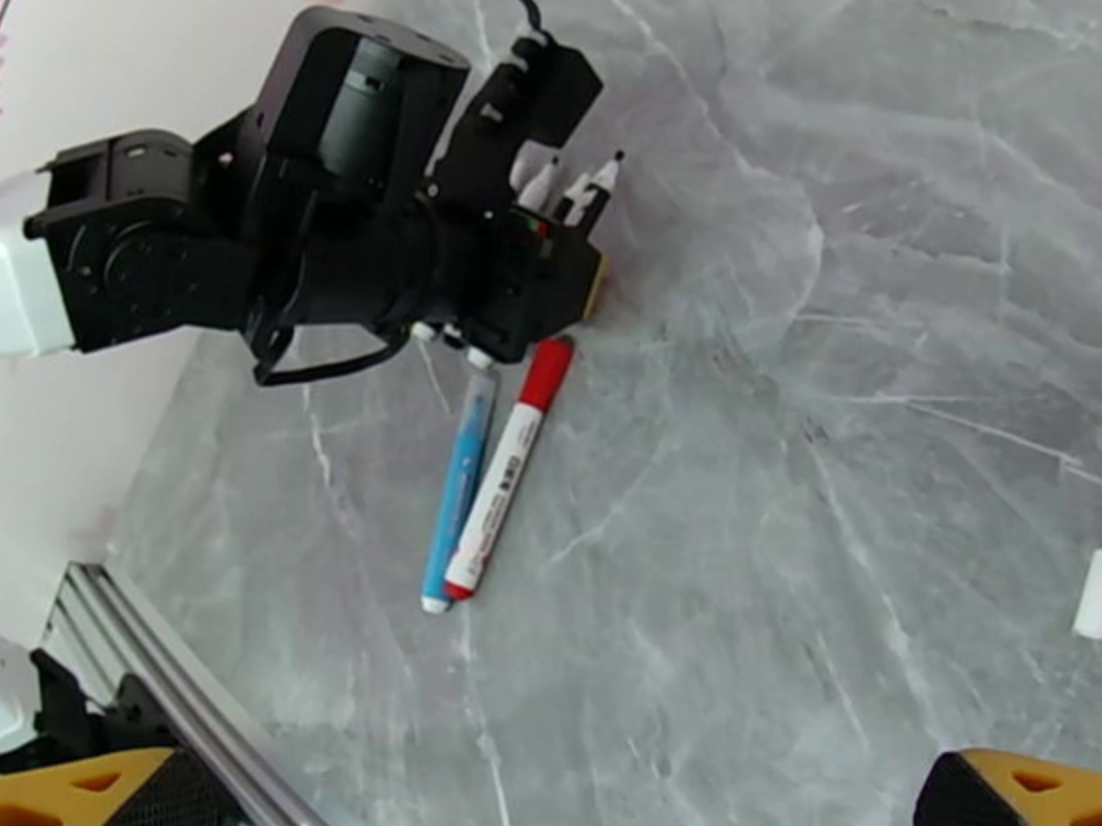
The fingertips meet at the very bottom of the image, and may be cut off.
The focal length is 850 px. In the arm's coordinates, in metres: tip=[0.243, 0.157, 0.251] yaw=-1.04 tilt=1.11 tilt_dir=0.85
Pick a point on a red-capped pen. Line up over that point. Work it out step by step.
Red-capped pen: pixel (515, 451)
Where the gripper would land: (920, 805)
Error right in the image ~ -0.178 m
Error up in the image ~ 0.196 m
Image right, in the arm's axes = (cos(yaw), sin(yaw)) = (cos(-1.04), sin(-1.04)) = (0.506, -0.862)
Image up, in the arm's axes = (-sin(yaw), cos(yaw)) = (0.862, 0.506)
Move = error right * image right + error up * image up = -0.178 * (0.506, -0.862) + 0.196 * (0.862, 0.506) = (0.079, 0.253) m
Goal = tip + move = (0.243, 0.157) + (0.079, 0.253) = (0.322, 0.410) m
Distance to move = sqrt(0.079**2 + 0.253**2) = 0.265 m
Already lined up (within 0.02 m)? 0.265 >= 0.02, so no
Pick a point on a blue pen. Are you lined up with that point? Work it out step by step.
Blue pen: pixel (459, 481)
Where the gripper would land: (920, 805)
Error right in the image ~ -0.216 m
Error up in the image ~ 0.189 m
Image right, in the arm's axes = (cos(yaw), sin(yaw)) = (cos(-1.04), sin(-1.04)) = (0.506, -0.862)
Image up, in the arm's axes = (-sin(yaw), cos(yaw)) = (0.862, 0.506)
Move = error right * image right + error up * image up = -0.216 * (0.506, -0.862) + 0.189 * (0.862, 0.506) = (0.054, 0.282) m
Goal = tip + move = (0.243, 0.157) + (0.054, 0.282) = (0.297, 0.439) m
Distance to move = sqrt(0.054**2 + 0.282**2) = 0.287 m
Lined up (within 0.02 m)? 0.287 >= 0.02, so no
